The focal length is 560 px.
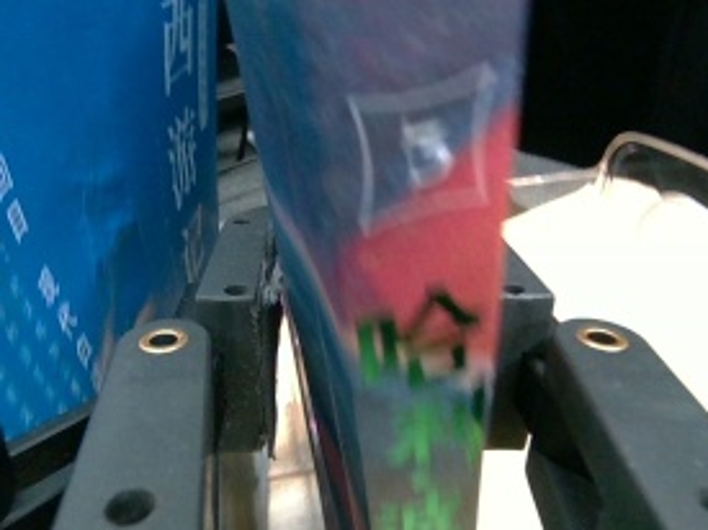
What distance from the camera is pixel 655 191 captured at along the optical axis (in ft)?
1.616

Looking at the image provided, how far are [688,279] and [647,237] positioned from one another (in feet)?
0.165

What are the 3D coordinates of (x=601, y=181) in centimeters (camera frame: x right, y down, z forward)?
(21.7, -7.4, 50.8)

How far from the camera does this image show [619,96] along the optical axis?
127.4 cm

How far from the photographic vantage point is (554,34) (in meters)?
1.309

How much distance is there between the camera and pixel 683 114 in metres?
1.145

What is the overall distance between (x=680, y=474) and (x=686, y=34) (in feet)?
4.199

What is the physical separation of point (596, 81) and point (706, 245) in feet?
3.281

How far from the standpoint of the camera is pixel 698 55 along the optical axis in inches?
42.67

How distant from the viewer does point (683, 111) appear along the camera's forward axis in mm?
1144

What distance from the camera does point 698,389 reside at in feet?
1.051

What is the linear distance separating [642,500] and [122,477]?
0.049 m

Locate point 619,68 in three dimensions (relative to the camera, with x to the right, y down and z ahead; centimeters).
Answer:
(57.0, -42.6, 124.6)

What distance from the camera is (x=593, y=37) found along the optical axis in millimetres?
1259

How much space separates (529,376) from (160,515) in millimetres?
57

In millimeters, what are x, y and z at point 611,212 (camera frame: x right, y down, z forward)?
(207, -43, 467)

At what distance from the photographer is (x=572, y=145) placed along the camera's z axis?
1.410 metres
